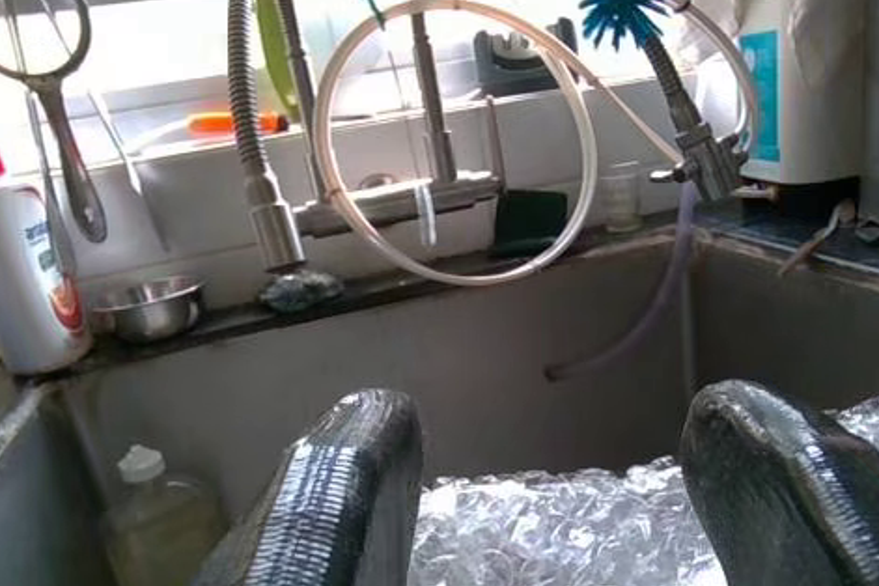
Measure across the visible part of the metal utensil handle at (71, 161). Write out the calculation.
Real span ≈ 11.9 cm
Edges: (46, 82), (97, 242)
Span in pixels = √((97 − 46)² + (242 − 82)²) = 168 px
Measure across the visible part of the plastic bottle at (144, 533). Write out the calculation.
Real span ≈ 8.4 cm
Edges: (115, 574), (186, 478)
Span in pixels = √((186 − 115)² + (574 − 478)²) = 119 px
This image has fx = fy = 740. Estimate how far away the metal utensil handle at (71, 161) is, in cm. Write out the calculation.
Depth = focal length × real span / span in pixels = 740 × 11.9 / 168 = 52.4 cm
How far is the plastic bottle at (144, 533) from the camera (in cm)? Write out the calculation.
Depth = focal length × real span / span in pixels = 740 × 8.4 / 119 = 52.2 cm
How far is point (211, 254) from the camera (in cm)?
61.1
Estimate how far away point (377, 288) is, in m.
0.613
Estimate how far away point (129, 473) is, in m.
0.531
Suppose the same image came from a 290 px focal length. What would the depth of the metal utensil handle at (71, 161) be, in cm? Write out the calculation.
Depth = focal length × real span / span in pixels = 290 × 11.9 / 168 = 20.5 cm
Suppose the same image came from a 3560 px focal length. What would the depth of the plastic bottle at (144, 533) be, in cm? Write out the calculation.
Depth = focal length × real span / span in pixels = 3560 × 8.4 / 119 = 251.3 cm
